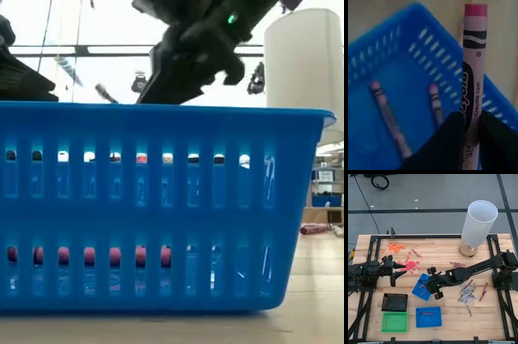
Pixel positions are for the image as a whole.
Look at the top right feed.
The z-distance from the camera to the point at x=387, y=82 is 223 mm.
The z-distance from the camera to the tray near x=366, y=130 is 207 mm.
The z-distance from the camera to the pink crayon near x=470, y=95 is 97 mm.
The z-distance from the camera to the point at x=427, y=28 is 198 mm.
The z-distance from the camera to the point at x=379, y=69 is 223 mm.
The z-distance from the camera to the point at x=505, y=39 is 284 mm.
Judging by eye, the point at x=415, y=20 is 197 mm from the camera.
The estimated distance from the pink crayon near x=470, y=95 to the point at x=379, y=69 is 141 mm.
